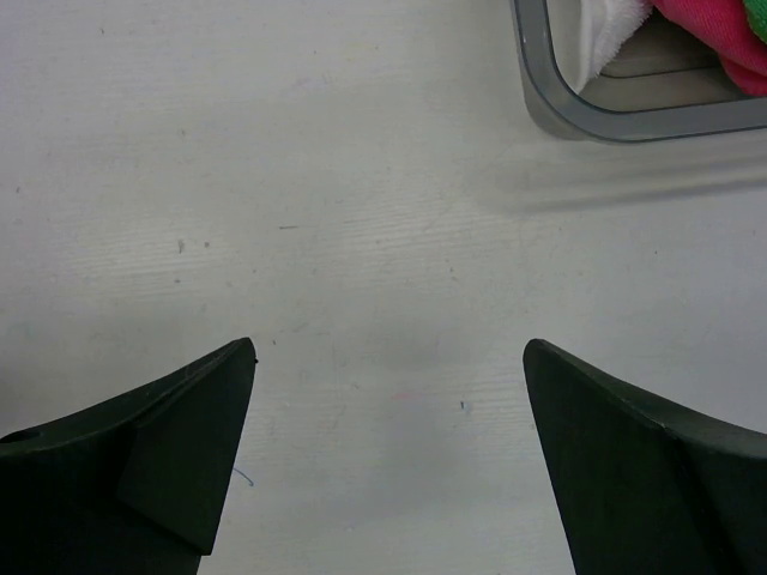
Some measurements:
Measure the gap from the fingertips to the pink towel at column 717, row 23. I need it in inches. Number only.
Answer: 8.8
